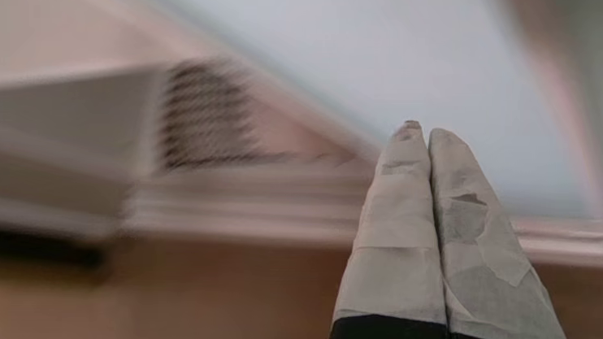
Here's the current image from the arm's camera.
### Need depth of the spot at (219,305) from the camera. Give it in centimeters. Format: JSON
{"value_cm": 105.8}

### From where the camera stands, is the spot at (326,267) or the spot at (79,241) closer? Format: JSON
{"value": "spot at (326,267)"}

### what is distance of the spot at (54,333) to the camera
Give it in centimeters. Format: JSON
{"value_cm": 129.3}

### Report the depth value at the spot at (153,132). Give it in centimeters. Format: JSON
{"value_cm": 117.4}

### depth from camera for the spot at (52,338)
Give it in centimeters. Format: JSON
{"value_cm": 129.2}

### What is the direct line distance between the spot at (242,290) and the spot at (326,267) in centimeters? Format: JSON
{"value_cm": 19.0}

### Would you say the spot at (242,290) lies more than 200 centimetres from where the camera is? Format: JSON
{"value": false}

### Could you work out the distance between the spot at (153,132) and the spot at (79,241) in centimeters? Format: JSON
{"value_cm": 32.2}

